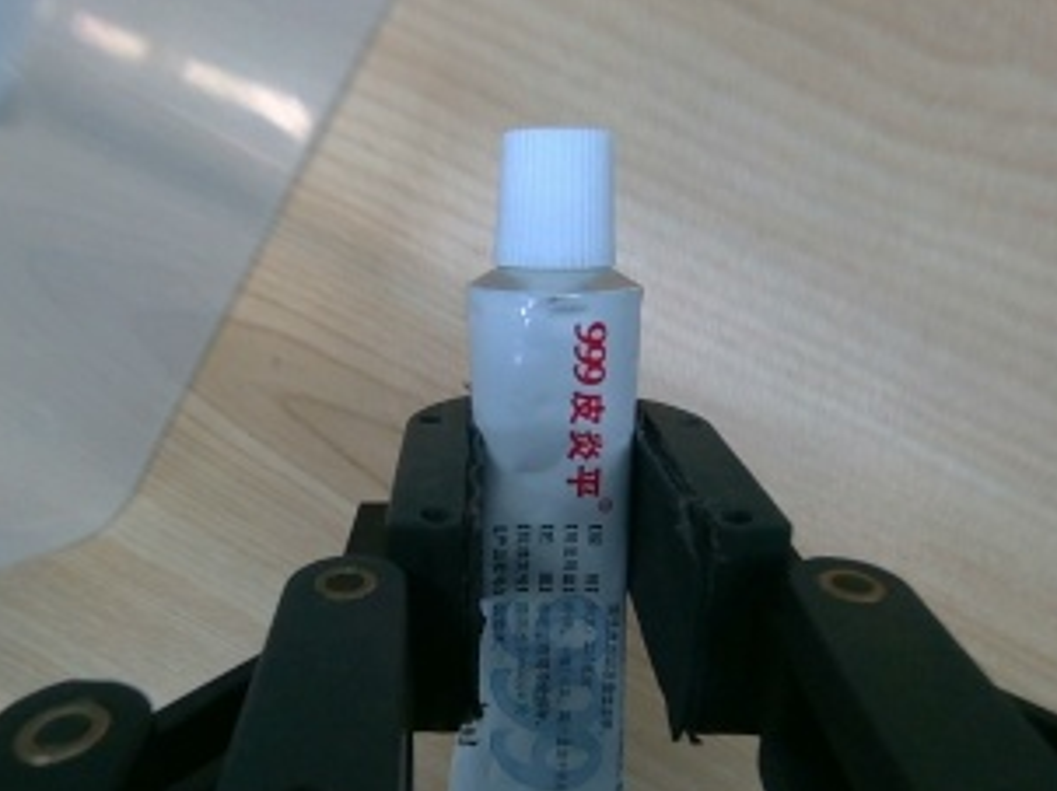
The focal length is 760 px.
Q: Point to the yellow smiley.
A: not in view
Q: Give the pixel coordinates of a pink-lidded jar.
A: no pink-lidded jar in view
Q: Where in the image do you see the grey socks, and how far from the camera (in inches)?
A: can't see any grey socks
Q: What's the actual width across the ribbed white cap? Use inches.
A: 0.5
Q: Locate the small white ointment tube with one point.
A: x=551, y=428
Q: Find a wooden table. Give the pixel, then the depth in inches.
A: x=971, y=257, 6.3 inches
